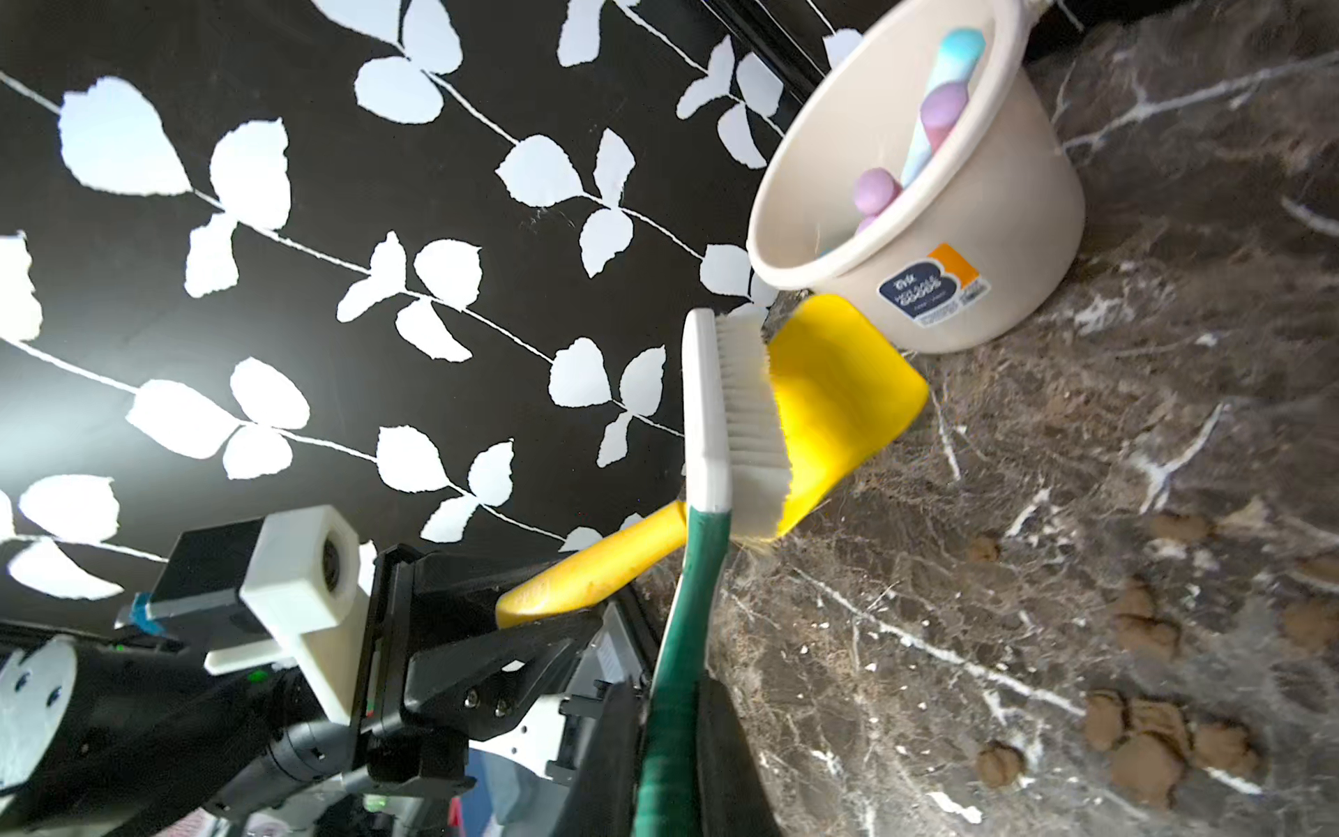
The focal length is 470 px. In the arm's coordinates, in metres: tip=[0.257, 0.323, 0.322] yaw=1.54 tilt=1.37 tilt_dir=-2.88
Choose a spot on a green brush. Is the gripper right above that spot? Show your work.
Green brush: at (706, 406)
Spot straight below the gripper: (665, 697)
Gap right in the image ≈ 0.012 m
Gap up in the image ≈ 0.072 m
Image right, in the arm's axes = (cos(yaw), sin(yaw)) = (cos(1.54), sin(1.54)) = (0.031, 1.000)
Image up, in the arm's axes = (-sin(yaw), cos(yaw)) = (-1.000, 0.031)
Move = gap right × image right + gap up × image up = 0.012 × (0.031, 1.000) + 0.072 × (-1.000, 0.031) = (-0.072, 0.014) m
Goal = tip + move = (0.257, 0.323) + (-0.072, 0.014) = (0.185, 0.337) m
Distance to move = √((-0.072)² + 0.014²) = 0.073 m
Lined up (within 0.02 m)? 0.073 ≥ 0.02, so no
